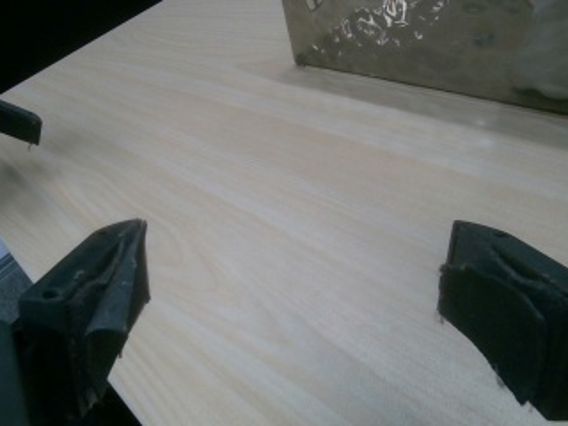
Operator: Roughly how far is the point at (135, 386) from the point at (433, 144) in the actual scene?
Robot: 20.1 centimetres
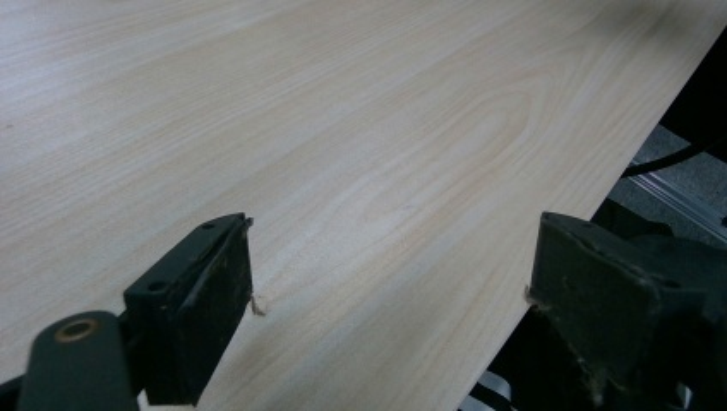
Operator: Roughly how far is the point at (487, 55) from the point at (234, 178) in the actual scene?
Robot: 17.6 centimetres
